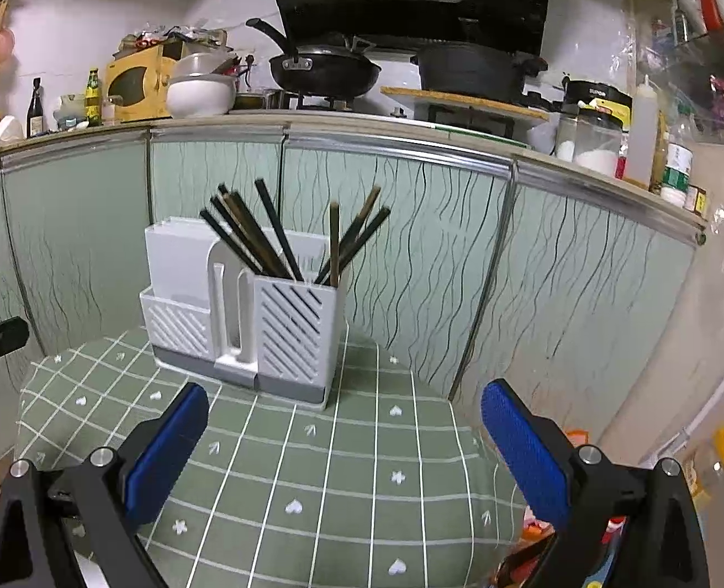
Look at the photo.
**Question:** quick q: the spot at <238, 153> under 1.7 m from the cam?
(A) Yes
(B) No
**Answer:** (A) Yes

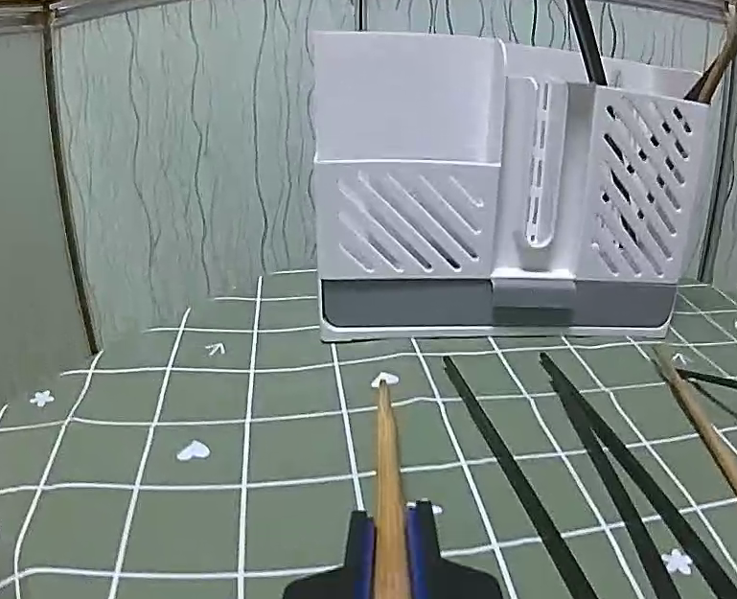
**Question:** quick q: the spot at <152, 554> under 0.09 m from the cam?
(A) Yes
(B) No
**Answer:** (B) No

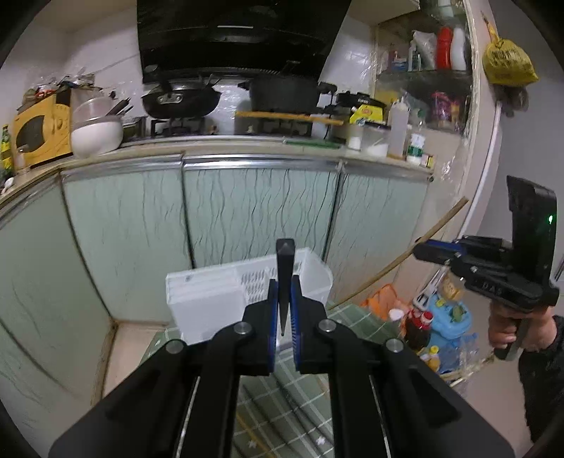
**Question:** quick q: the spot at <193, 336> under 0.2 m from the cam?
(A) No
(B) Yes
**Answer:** (A) No

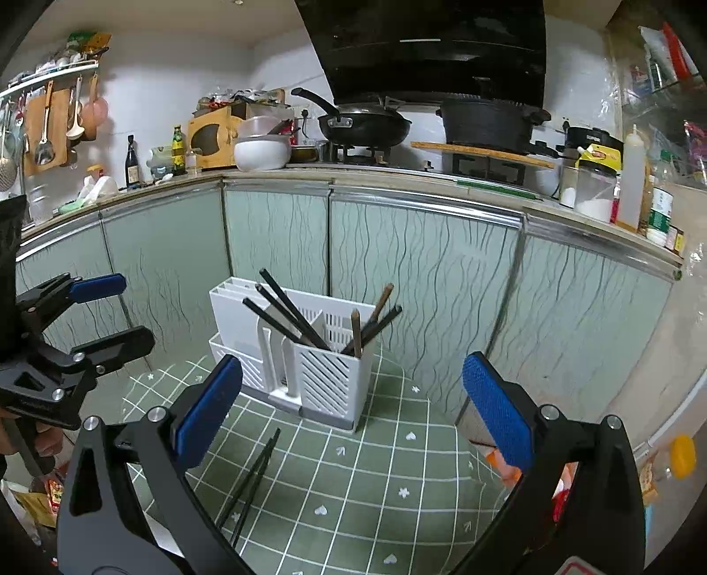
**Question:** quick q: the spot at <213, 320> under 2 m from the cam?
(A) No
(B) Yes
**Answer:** (B) Yes

